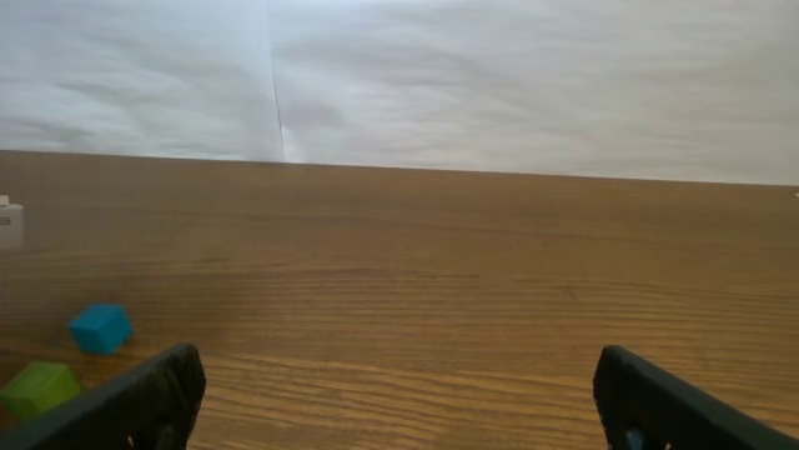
Decreasing the gripper's distance from the blue cube at 101,328 requires a lateral move to the left.
The gripper backs away from the green cube at 40,388 by moving to the right.
